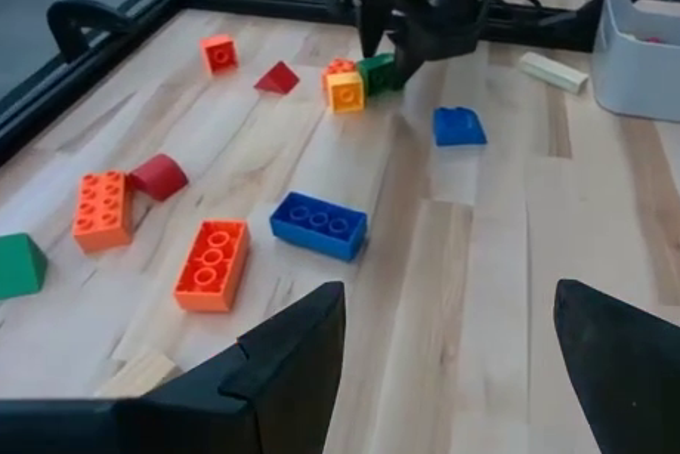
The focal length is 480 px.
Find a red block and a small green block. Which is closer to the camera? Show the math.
Red block: at (158, 178), depth: about 38.2 cm
Small green block: at (14, 262), depth: about 31.7 cm
Depths: 31.7 < 38.2
Closer: small green block
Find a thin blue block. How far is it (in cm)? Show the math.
Position in the image: (314, 224)
Edges: (274, 212), (363, 239)
Apparent size = sqrt((363 - 274)^2 + (239 - 212)^2) = 93 px
True size: about 7.0 cm
Depth = focal length * true size / apparent size = 480 * 7.0 / 93 = 36.1 cm
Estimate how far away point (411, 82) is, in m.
0.526
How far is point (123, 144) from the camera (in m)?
0.434
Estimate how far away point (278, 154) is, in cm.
43.3
